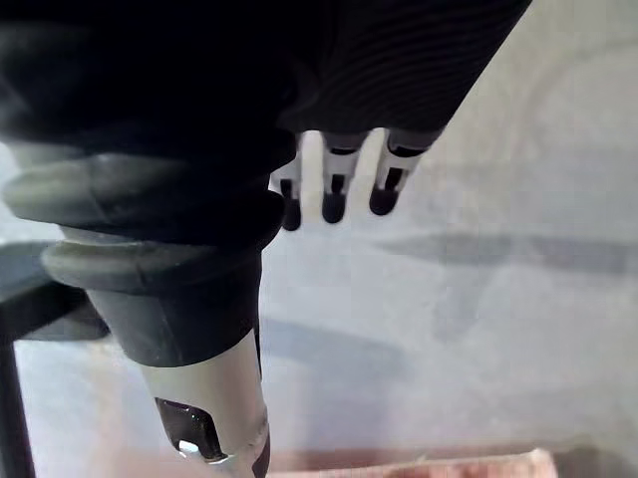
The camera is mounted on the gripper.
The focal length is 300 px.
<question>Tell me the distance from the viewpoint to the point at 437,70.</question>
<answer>6.7 centimeters.</answer>
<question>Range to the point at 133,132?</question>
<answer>About 4.2 centimeters.</answer>
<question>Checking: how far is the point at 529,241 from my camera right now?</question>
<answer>Maybe 20.8 centimeters.</answer>
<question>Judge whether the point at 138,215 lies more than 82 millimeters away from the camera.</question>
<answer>No</answer>
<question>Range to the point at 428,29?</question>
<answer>It's roughly 5.7 centimeters from the lens.</answer>
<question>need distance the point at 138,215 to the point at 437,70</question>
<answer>Approximately 6.8 centimeters.</answer>
